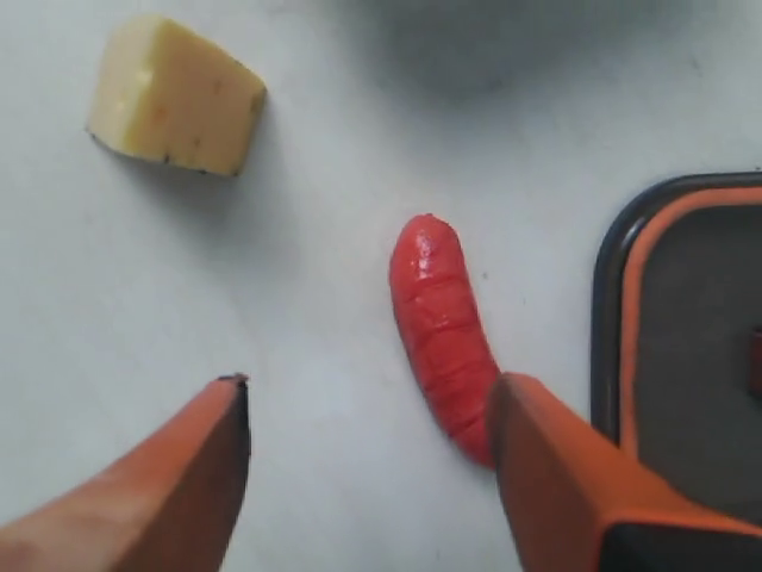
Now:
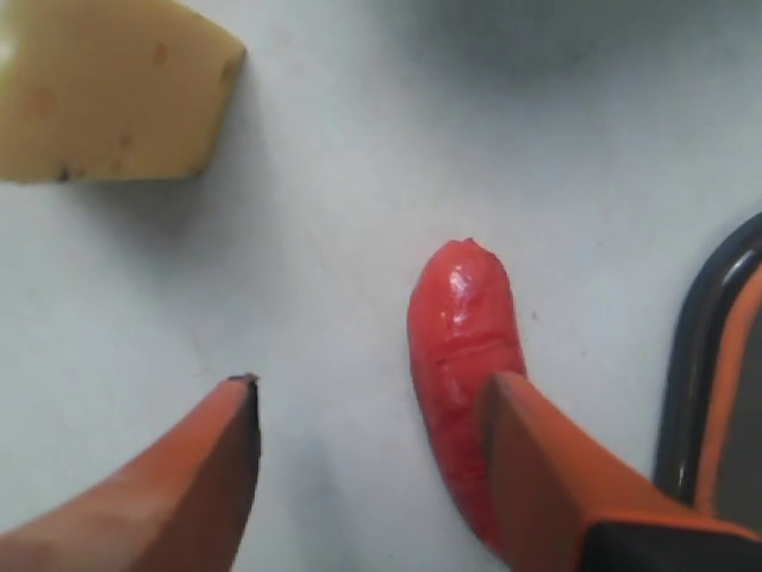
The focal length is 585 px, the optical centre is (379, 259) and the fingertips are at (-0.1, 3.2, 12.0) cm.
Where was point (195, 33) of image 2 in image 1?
[236, 75]
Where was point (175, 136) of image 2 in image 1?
[223, 144]
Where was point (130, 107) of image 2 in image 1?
[201, 118]
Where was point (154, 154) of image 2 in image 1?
[211, 153]
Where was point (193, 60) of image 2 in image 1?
[235, 92]
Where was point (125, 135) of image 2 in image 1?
[197, 138]
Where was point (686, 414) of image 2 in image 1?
[606, 347]
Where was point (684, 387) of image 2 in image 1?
[603, 325]
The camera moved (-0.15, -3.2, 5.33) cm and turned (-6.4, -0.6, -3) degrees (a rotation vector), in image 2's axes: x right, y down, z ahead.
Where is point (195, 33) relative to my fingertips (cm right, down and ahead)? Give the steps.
In image 1: (236, 75)
Lens distortion: small
With the camera's turn undone = (236, 75) rotated by (6.4, 0.6, 3) degrees = (248, -7)
Shift in x = 248 - 195 = 53 px
Pixels from centre = 248 - 379 = -131 px
Depth = (focal length · move right - pixels from centre · move ahead) / shift = (585 · (-0.15) - (-131) · 5.33) / 53 = (-87.75 - (-698.23)) / 53 = 610.48 / 53 = 11.5 cm
Right of the camera = (x - centre x) · depth / focal length = (195 - 379) · 11.5 / 585 = -3.6 cm
Down from the camera = (y - centre y) · depth / focal length = (33 - 259) · 11.5 / 585 = -4.4 cm
From the fingertips = (right, down, depth) - fingertips = (-3.6, -4.4, 11.5) - (-0.1, 3.2, 12.0) = (-3.5, -7.6, -0.5) cm
Between the fingers? no
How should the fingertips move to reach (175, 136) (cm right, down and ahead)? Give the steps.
In image 1: (223, 144)
Lens distortion: small
With the camera's turn undone = (223, 144) rotated by (6.4, 0.6, 3) degrees = (233, 67)
Shift in y = 67 - 136 = -69 px
Pixels from centre = 67 - 259 = -192 px
Depth = (focal length · move down - pixels from centre · move ahead) / shift = (585 · (-3.2) - (-192) · 5.33) / (-69) = (-1872 - (-1023.36)) / (-69) = -848.64 / (-69) = 12.3 cm
Right of the camera = (x - centre x) · depth / focal length = (175 - 379) · 12.3 / 585 = -4.3 cm
Down from the camera = (y - centre y) · depth / focal length = (136 - 259) · 12.3 / 585 = -2.6 cm
From the fingertips = (right, down, depth) - fingertips = (-4.3, -2.6, 12.3) - (-0.1, 3.2, 12.0) = (-4.2, -5.8, 0.3) cm
Between the fingers? no
